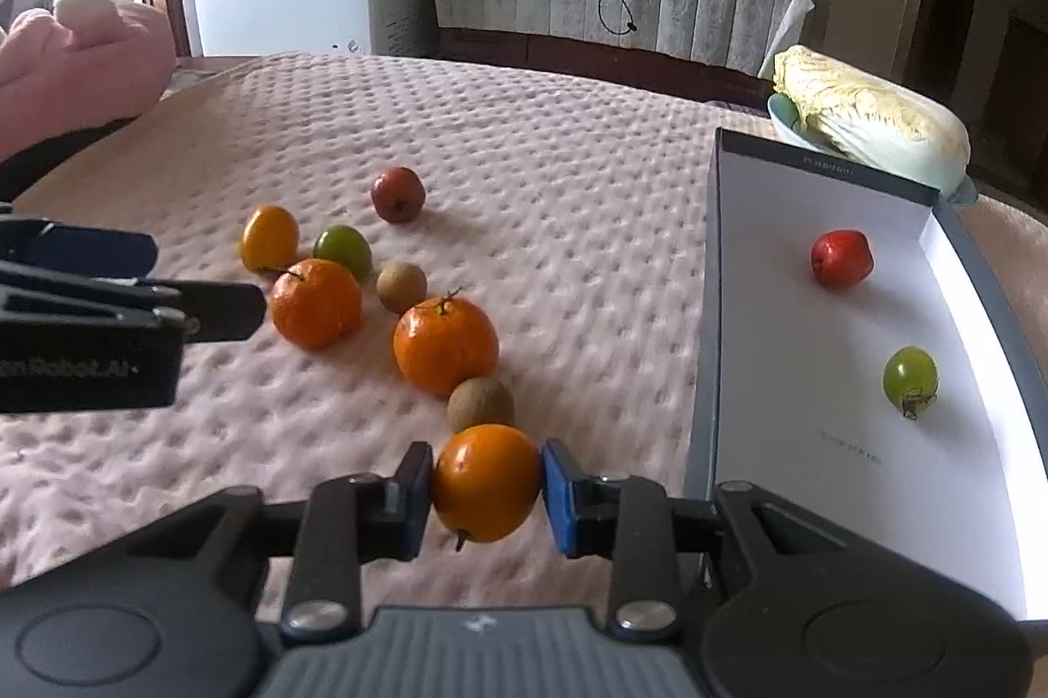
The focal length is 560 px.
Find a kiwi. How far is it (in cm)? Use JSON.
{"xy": [480, 399], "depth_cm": 19.4}
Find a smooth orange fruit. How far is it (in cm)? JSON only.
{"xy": [489, 471], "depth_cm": 13.1}
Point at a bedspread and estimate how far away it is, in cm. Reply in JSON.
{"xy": [564, 212], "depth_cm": 32.8}
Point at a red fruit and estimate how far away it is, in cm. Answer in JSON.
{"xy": [842, 262], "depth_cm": 25.1}
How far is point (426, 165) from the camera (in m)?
0.372
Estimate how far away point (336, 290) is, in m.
0.234
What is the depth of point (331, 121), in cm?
43.7
